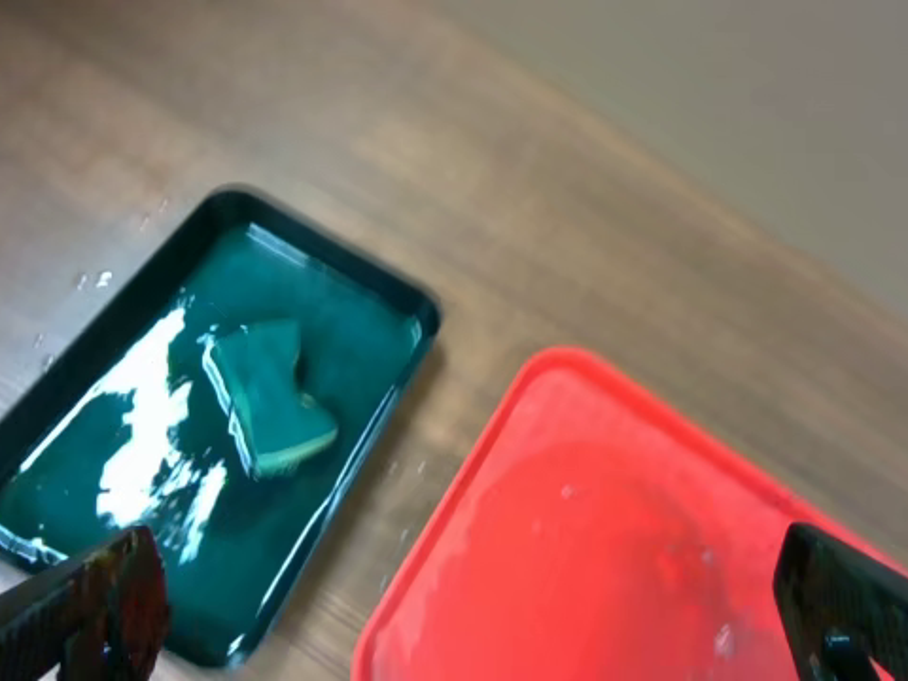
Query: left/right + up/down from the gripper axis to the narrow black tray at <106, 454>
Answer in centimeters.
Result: Go 22.6 cm left and 15.6 cm down.
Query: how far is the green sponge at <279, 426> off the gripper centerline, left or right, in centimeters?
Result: Looks like 12.1 cm left.
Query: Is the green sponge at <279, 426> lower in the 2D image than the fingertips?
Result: No.
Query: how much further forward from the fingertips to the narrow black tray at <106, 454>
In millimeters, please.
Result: 236 mm or so.
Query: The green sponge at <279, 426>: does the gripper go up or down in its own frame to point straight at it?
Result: Move down.
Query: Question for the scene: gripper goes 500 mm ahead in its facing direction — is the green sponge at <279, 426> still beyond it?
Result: no
